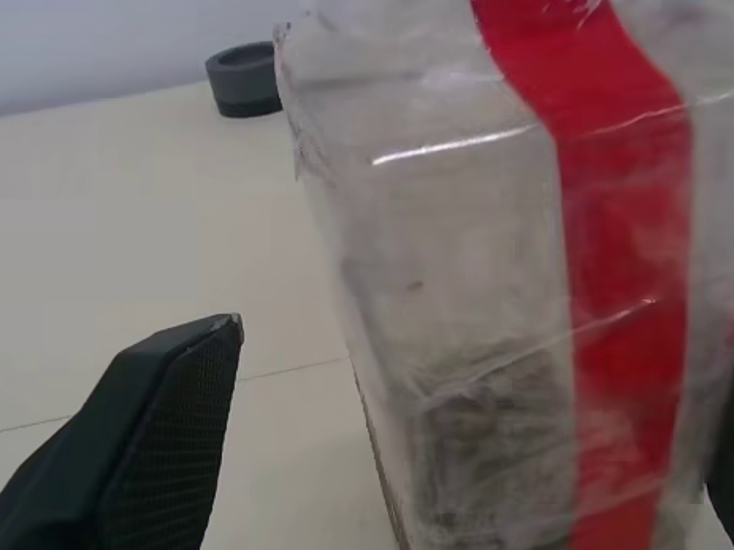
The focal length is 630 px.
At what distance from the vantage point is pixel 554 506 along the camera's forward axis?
72 mm

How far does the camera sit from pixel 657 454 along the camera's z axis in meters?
0.07

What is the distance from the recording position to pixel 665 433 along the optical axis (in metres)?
0.07

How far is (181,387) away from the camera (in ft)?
0.25

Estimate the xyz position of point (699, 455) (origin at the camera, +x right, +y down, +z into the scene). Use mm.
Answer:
(42, 23, 77)

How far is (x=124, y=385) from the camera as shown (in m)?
0.07

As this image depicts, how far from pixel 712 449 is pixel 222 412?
67 millimetres

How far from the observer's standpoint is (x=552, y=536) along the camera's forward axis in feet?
0.24

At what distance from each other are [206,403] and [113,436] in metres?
0.02

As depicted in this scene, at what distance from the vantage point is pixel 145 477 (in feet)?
0.22

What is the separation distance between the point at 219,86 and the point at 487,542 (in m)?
0.42

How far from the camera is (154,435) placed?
0.225 ft

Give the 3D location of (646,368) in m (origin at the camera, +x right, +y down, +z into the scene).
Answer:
(0.031, 0.011, 0.068)

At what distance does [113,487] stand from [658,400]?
5.9 cm

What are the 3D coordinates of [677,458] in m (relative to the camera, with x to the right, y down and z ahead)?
(0.038, 0.023, 0.075)

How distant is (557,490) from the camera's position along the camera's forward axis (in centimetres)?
7.1
